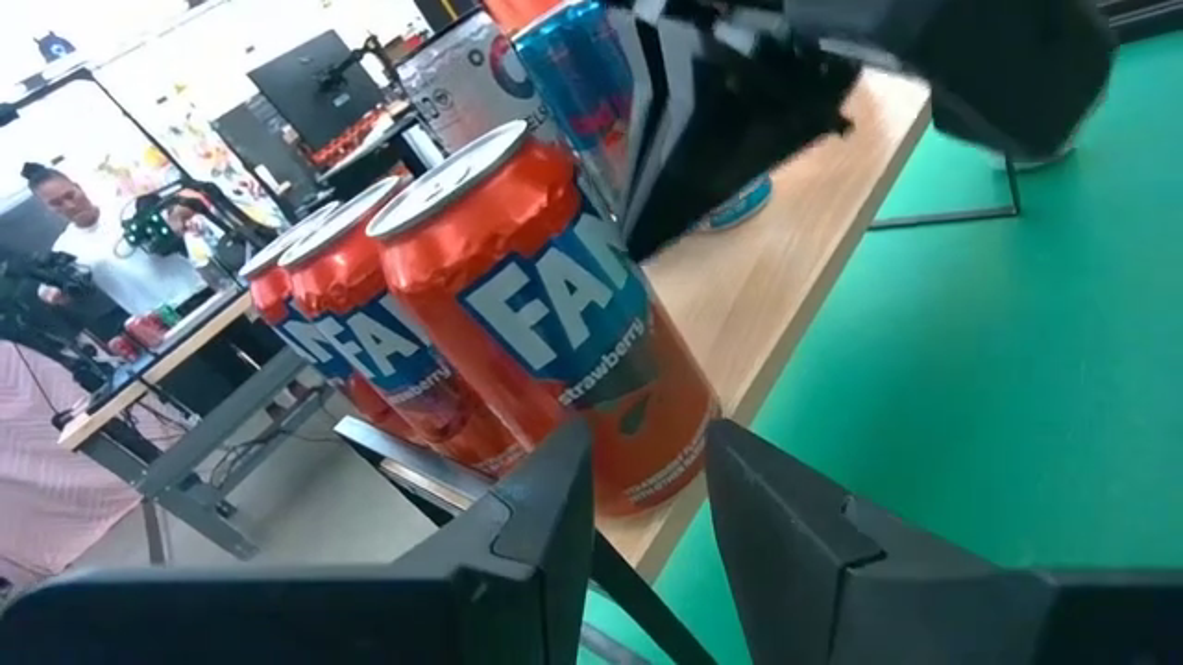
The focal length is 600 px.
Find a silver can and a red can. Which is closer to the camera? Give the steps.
Silver can: pixel (470, 89), depth ≈ 28.4 cm
Red can: pixel (524, 289), depth ≈ 15.1 cm
Depths: 15.1 < 28.4
Closer: red can
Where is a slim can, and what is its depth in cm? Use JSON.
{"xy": [268, 283], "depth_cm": 25.1}
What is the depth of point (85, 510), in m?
3.515
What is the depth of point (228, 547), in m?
2.491
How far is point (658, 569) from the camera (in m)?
0.197
